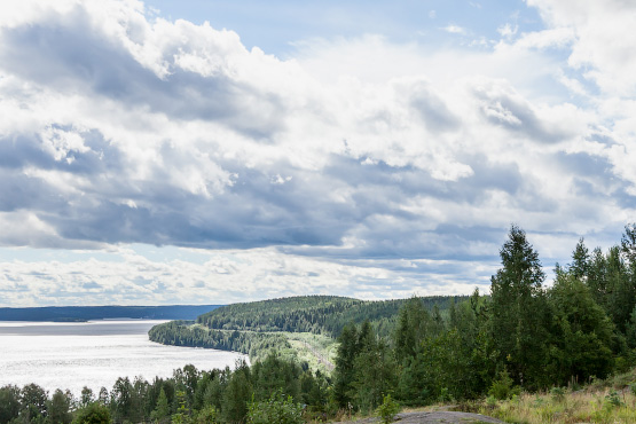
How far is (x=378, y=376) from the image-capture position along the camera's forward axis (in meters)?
61.0

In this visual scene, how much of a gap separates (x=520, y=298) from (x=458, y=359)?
6.92 meters

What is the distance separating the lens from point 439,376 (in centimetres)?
4594

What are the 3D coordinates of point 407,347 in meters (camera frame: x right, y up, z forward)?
(12.21, -19.15, 75.74)

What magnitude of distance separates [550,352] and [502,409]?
26746 millimetres

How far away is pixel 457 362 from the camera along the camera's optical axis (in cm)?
4383

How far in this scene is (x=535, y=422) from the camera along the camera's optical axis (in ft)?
52.9

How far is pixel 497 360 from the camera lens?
4474cm

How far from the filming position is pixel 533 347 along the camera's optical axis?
1734 inches

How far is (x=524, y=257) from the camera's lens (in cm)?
4608

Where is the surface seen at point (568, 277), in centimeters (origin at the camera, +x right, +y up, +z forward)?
(2251, -633, 5113)

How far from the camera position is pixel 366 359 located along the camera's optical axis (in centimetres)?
6264

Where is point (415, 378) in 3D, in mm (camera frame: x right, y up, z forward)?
(11206, -19656, 63247)

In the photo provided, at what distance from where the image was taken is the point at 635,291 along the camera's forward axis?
7145 cm
